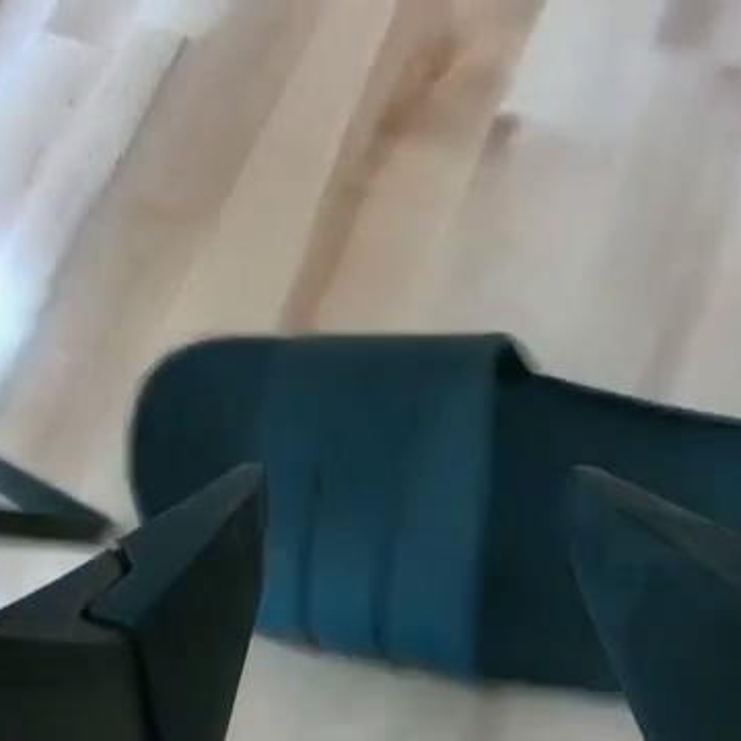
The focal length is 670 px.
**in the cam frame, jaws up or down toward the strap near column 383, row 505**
down

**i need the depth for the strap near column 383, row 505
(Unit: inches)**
7.6

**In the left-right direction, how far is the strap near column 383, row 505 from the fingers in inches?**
left by 0.1

